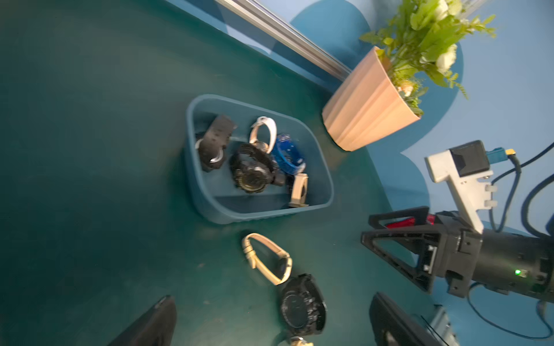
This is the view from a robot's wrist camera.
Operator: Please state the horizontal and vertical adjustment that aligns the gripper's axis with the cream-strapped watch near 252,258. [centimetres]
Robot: Left by 2.8 cm, down by 11.4 cm
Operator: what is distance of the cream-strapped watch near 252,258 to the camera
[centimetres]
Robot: 25.7 cm
